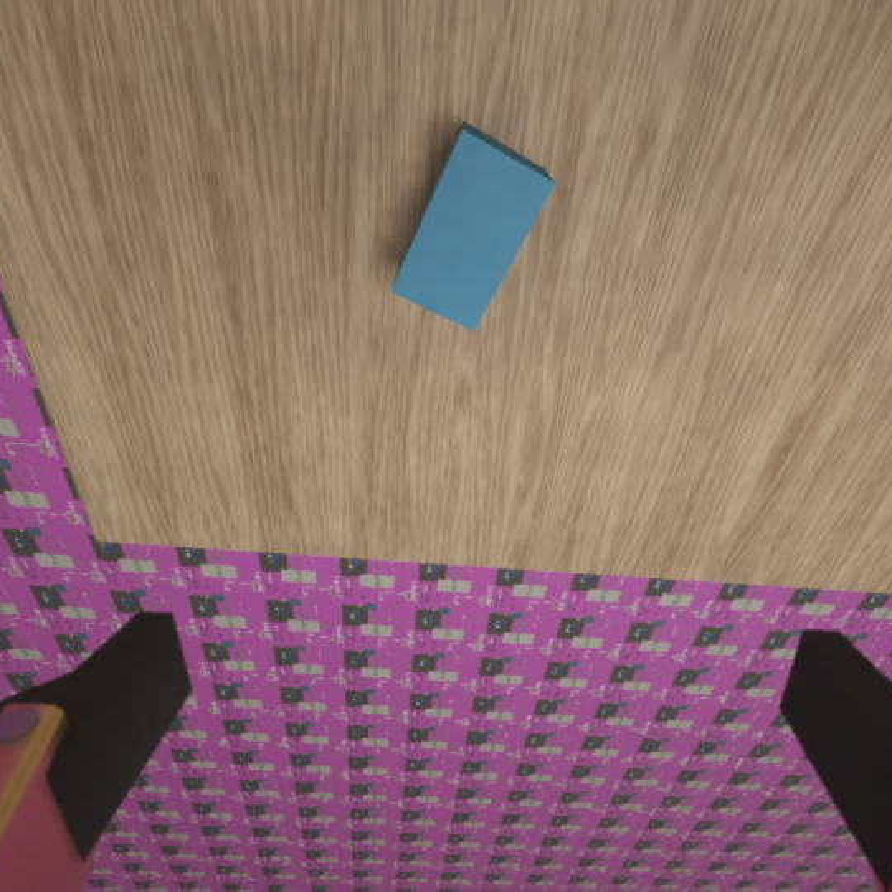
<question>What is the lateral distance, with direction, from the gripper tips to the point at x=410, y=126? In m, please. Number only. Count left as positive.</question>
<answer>0.046</answer>
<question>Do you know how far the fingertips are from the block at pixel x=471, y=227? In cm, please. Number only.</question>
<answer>26.6</answer>
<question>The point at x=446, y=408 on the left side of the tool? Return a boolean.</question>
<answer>true</answer>
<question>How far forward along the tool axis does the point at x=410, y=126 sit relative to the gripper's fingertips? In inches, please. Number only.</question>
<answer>11.7</answer>
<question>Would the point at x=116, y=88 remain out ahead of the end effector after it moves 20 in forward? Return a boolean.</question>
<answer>false</answer>
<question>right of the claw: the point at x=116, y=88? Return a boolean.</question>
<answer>false</answer>
